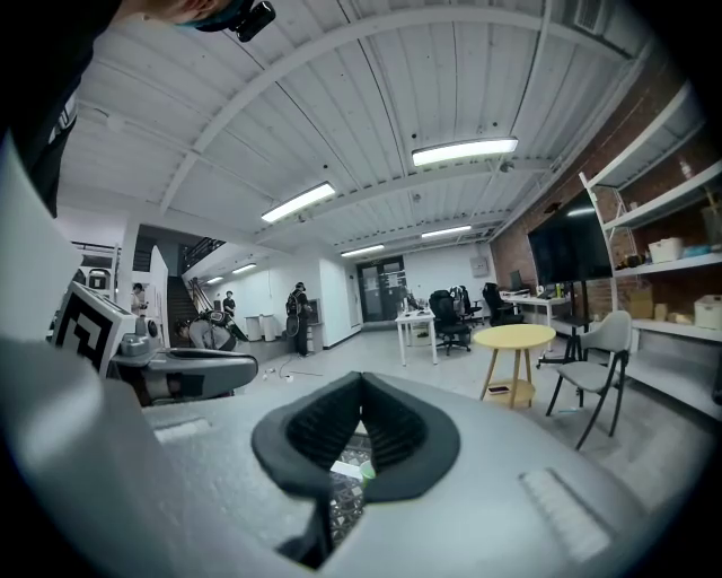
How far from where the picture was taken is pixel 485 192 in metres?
2.295

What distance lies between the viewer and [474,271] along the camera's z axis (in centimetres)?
456.0

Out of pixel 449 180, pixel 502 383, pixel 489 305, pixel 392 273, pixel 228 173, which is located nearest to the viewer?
pixel 502 383

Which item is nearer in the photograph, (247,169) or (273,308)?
(247,169)

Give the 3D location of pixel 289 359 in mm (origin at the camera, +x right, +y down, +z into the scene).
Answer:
(-1612, 1561, 3443)

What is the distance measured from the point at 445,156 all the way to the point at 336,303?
4125 mm

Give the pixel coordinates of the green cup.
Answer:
(363, 473)

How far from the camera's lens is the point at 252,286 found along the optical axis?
16.113 ft

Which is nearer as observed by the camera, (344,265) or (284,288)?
(284,288)

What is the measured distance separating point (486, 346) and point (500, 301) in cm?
273.5

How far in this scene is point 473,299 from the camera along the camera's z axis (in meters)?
4.612

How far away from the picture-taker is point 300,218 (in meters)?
2.555

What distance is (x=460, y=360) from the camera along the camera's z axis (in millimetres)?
2308

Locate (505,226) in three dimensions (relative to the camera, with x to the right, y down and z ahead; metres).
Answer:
(3.599, -1.574, 3.366)

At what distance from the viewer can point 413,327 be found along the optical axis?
4.600m

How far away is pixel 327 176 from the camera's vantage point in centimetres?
217.1

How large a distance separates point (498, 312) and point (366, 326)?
13.601 feet

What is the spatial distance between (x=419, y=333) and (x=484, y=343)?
358.2 centimetres
